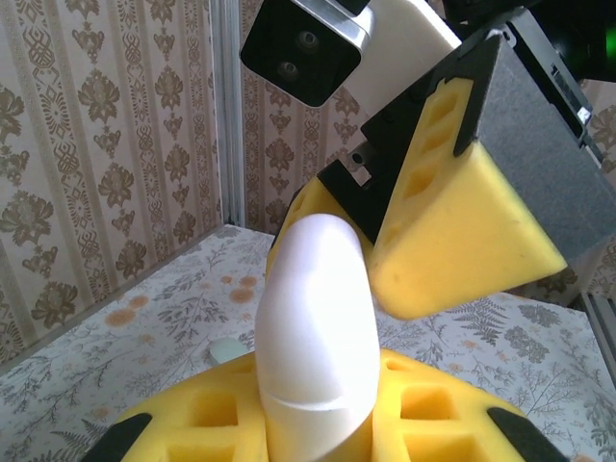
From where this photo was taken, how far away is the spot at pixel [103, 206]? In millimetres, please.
581 millimetres
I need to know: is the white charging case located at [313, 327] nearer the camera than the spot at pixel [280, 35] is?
Yep
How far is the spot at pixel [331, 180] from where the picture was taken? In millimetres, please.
171 millimetres
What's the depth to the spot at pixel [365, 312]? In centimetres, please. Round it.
6 centimetres
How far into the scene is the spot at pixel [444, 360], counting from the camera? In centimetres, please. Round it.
51 centimetres
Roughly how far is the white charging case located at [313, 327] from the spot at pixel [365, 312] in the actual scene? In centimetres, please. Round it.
1 centimetre
